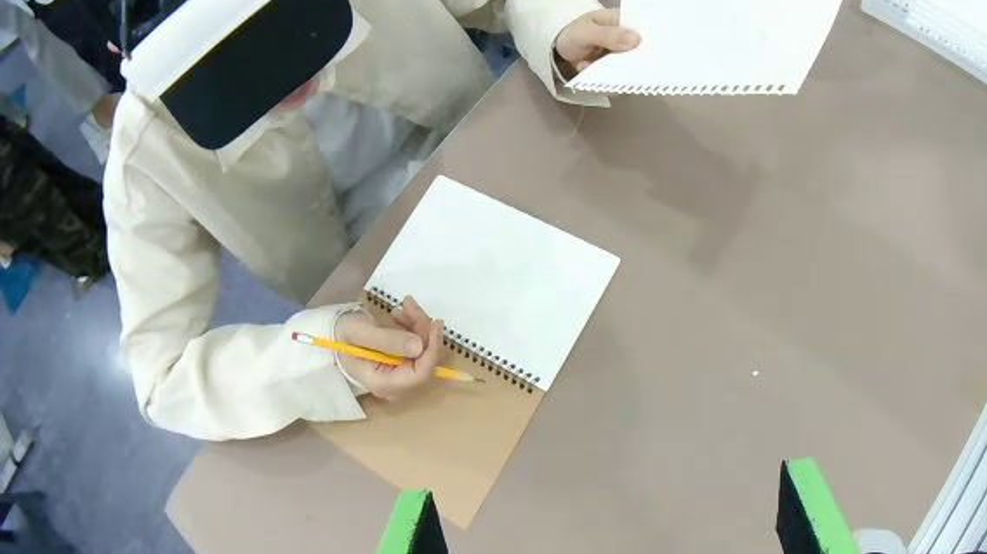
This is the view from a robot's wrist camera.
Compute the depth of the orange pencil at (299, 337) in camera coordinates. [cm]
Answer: Roughly 51.3 cm from the viewpoint.
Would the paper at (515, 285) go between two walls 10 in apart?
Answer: yes
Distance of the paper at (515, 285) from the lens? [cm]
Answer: It's about 57.8 cm away.
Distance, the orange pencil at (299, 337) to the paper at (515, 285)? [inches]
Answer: Close to 7.9 in.
